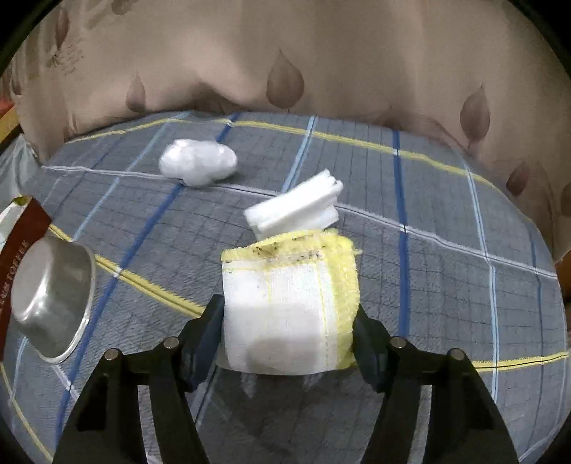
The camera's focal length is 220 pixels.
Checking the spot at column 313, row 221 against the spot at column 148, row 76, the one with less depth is the spot at column 313, row 221.
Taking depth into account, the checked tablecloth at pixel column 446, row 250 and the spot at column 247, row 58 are 30.0 cm apart.
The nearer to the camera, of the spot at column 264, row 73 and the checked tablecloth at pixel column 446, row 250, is the checked tablecloth at pixel column 446, row 250.
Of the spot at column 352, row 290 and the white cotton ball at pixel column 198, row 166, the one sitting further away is the white cotton ball at pixel column 198, row 166.
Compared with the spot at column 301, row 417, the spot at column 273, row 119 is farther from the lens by 15.8 cm.
